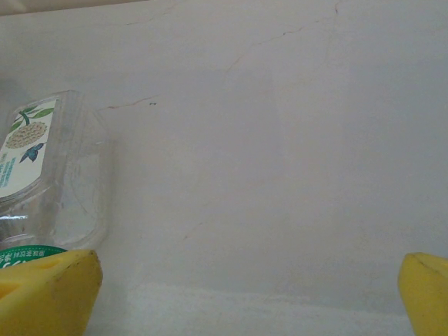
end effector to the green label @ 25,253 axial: 36 millimeters
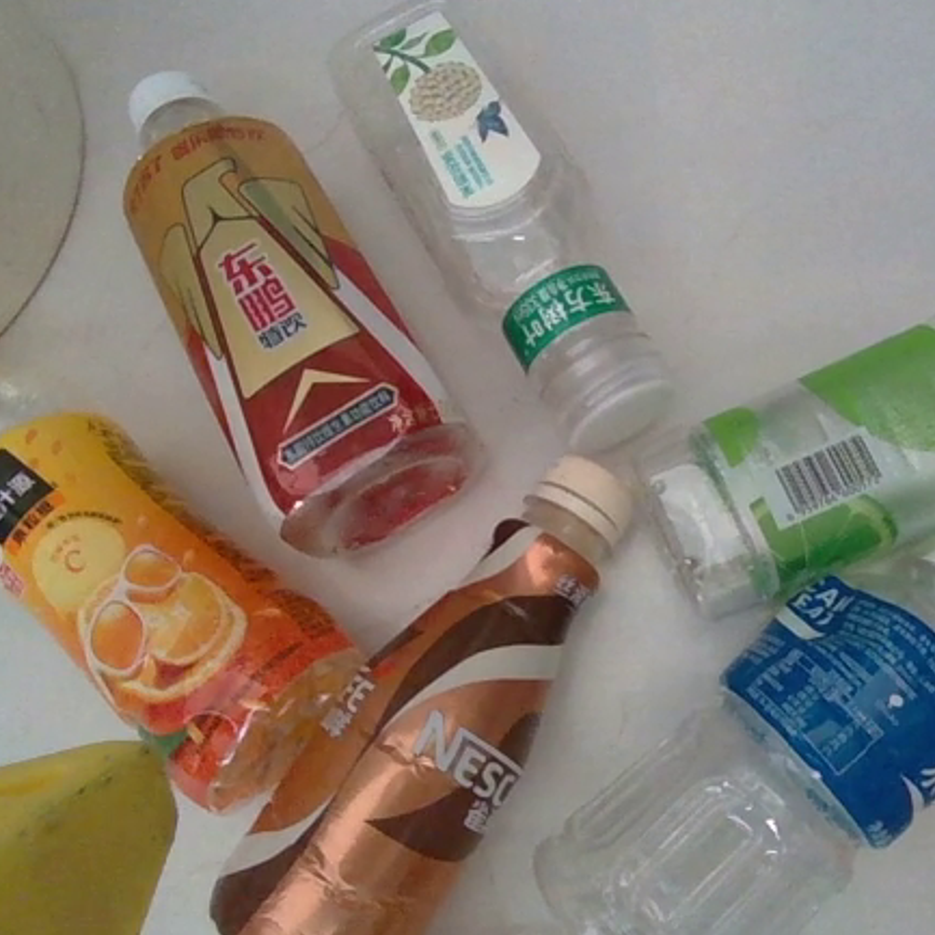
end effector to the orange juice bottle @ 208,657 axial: 115 millimeters
